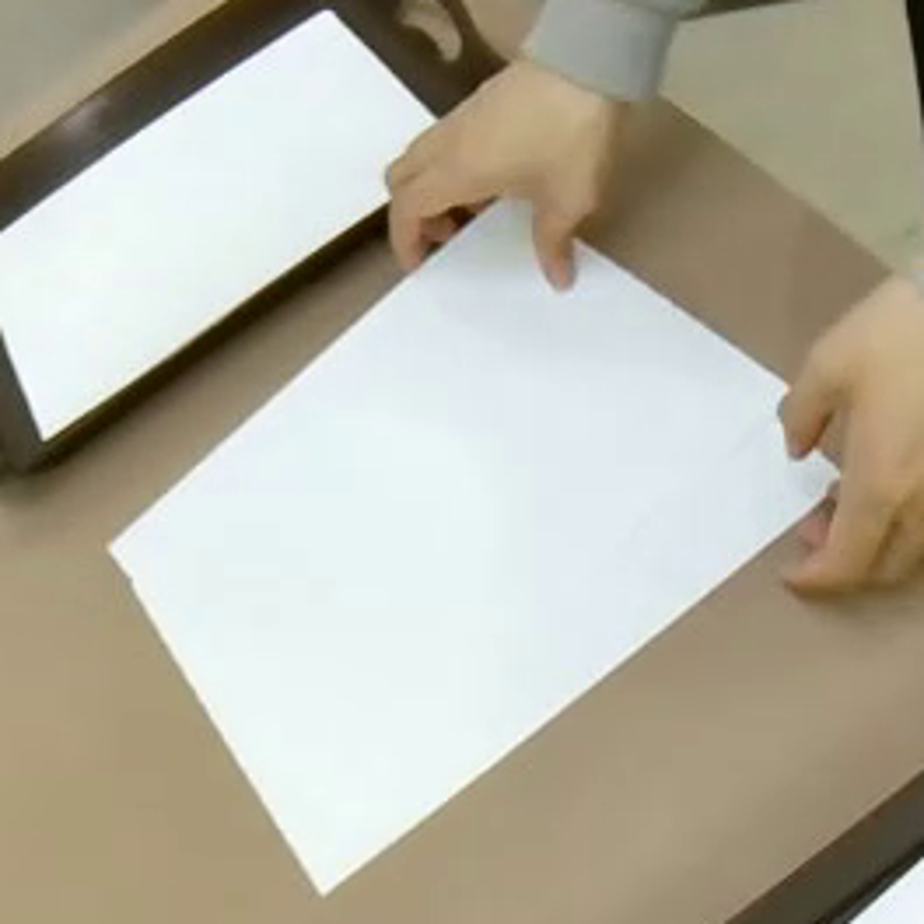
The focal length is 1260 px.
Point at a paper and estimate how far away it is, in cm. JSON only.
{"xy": [512, 474], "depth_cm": 59.6}
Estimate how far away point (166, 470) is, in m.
0.667
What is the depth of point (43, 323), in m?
0.747
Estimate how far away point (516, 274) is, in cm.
64.7
